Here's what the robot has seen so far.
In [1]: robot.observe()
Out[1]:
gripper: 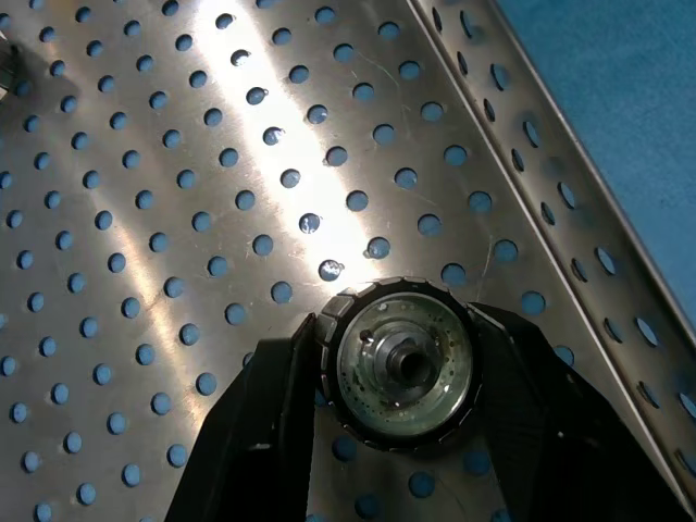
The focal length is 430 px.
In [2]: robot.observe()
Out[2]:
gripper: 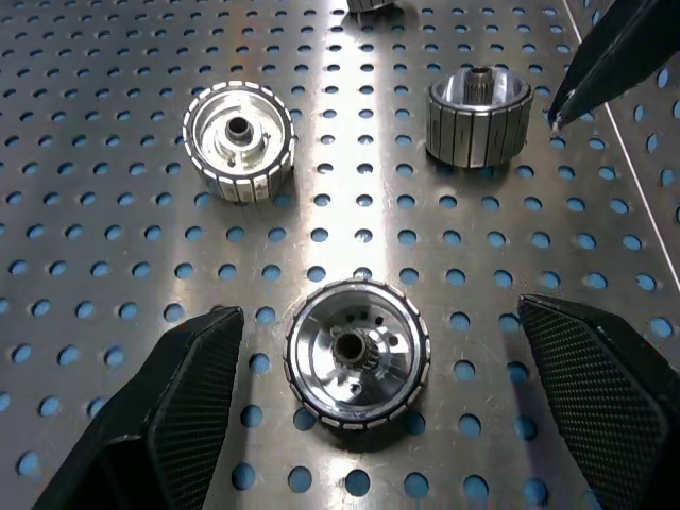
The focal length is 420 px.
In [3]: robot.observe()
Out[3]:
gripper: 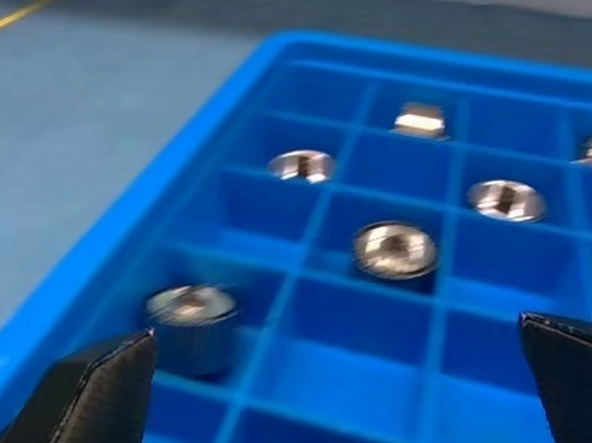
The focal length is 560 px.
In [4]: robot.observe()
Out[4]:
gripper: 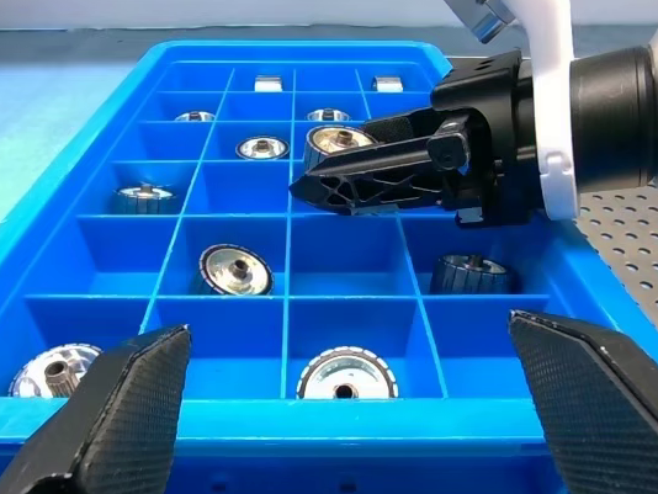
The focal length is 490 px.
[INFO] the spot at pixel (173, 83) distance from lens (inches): 15.4
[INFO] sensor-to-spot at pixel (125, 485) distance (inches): 2.6
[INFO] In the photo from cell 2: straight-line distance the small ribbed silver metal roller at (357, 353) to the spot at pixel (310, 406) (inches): 0.7
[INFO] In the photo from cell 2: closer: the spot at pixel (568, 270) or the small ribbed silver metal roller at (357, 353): small ribbed silver metal roller at (357, 353)
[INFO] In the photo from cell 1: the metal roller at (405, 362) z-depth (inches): 3.8
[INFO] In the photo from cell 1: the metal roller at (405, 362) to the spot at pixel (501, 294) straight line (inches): 1.5
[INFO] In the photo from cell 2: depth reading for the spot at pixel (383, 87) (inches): 7.3
